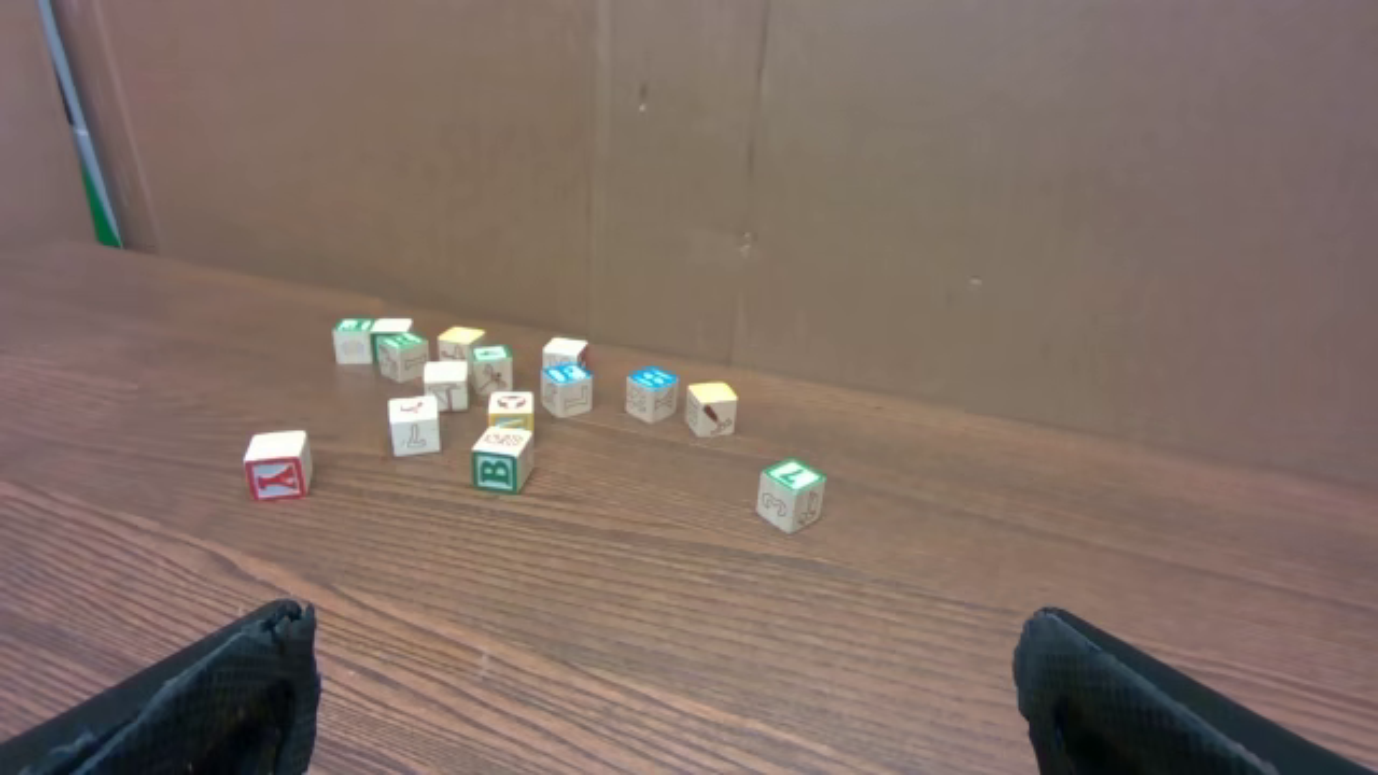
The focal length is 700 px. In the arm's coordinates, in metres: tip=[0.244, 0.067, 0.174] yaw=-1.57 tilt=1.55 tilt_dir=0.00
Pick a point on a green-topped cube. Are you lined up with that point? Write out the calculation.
Green-topped cube: at (791, 494)
Going straight down, the gripper lands: below the image
Offset right in the image ≈ 0.075 m
Offset up in the image ≈ 0.276 m
Image right, in the arm's axes = (cos(yaw), sin(yaw)) = (cos(-1.57), sin(-1.57)) = (0.001, -1.000)
Image up, in the arm's axes = (-sin(yaw), cos(yaw)) = (1.000, 0.001)
Move = offset right * image right + offset up * image up = 0.075 * (0.001, -1.000) + 0.276 * (1.000, 0.001) = (0.276, -0.075) m
Goal = tip + move = (0.244, 0.067) + (0.276, -0.075) = (0.520, -0.008) m
Distance to move = sqrt(0.276^2 + (-0.075)^2) = 0.286 m
Lined up (within 0.02 m)? 0.286 >= 0.02, so no
